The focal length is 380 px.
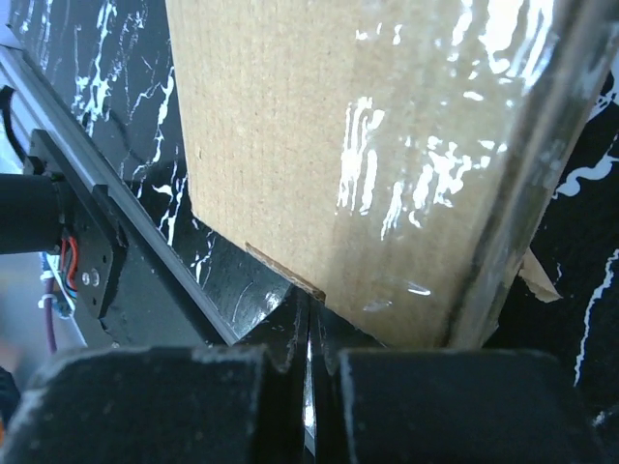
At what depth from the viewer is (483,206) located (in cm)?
6.7

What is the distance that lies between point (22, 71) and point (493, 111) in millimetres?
509

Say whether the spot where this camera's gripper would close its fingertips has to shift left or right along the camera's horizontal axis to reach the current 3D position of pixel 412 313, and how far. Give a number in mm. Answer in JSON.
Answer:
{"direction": "right", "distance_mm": 23}

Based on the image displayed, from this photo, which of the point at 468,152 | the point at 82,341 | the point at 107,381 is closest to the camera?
the point at 107,381

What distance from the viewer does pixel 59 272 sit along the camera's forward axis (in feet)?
1.20

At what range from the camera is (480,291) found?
76 millimetres

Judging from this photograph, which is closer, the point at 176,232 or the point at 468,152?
the point at 468,152

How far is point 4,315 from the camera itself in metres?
0.50

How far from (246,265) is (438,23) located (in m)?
0.14

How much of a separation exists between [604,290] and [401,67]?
0.263 feet

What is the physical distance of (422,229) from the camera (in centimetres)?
7.5

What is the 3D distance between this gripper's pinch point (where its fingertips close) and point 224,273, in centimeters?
6.6

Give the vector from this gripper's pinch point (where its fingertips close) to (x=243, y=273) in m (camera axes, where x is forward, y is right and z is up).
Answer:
(0.039, -0.033, 0.001)

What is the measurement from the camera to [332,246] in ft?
0.30

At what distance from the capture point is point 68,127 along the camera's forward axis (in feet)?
1.07

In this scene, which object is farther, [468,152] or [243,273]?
[243,273]

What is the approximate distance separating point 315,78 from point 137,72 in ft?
0.70

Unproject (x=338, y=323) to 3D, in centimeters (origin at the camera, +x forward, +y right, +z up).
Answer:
(9.5, 0.6, -2.2)

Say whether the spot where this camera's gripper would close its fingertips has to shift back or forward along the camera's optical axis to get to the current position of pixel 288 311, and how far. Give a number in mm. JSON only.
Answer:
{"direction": "back", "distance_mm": 45}

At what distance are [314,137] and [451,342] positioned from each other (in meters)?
0.05

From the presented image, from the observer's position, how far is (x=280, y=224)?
0.330 feet

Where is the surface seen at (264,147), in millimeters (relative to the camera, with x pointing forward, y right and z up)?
(97, -12, 23)

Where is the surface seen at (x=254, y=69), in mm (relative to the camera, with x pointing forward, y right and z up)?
(91, -14, 40)

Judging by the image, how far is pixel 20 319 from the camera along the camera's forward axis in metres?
0.44

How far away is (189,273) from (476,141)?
0.613 feet

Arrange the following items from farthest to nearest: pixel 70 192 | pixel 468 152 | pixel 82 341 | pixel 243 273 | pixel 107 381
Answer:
1. pixel 82 341
2. pixel 70 192
3. pixel 243 273
4. pixel 468 152
5. pixel 107 381

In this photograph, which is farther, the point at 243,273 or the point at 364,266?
the point at 243,273
